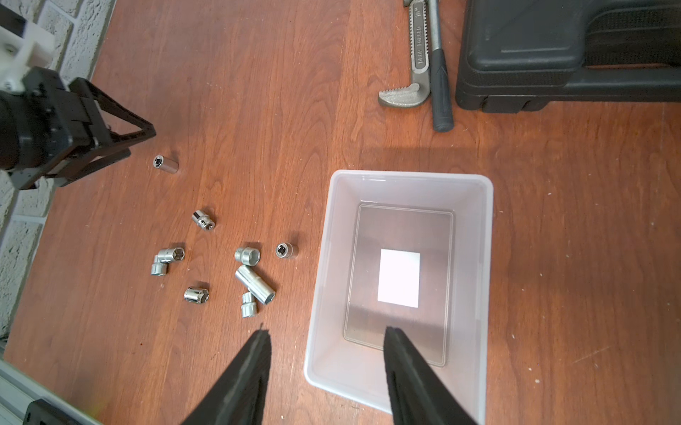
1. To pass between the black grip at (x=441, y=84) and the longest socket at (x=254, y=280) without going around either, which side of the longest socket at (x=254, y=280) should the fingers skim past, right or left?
right
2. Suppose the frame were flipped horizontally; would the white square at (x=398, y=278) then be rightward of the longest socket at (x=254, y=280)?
no
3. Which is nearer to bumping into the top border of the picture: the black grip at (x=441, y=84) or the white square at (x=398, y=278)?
the black grip
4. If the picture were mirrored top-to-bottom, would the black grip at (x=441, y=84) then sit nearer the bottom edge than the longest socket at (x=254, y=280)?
yes
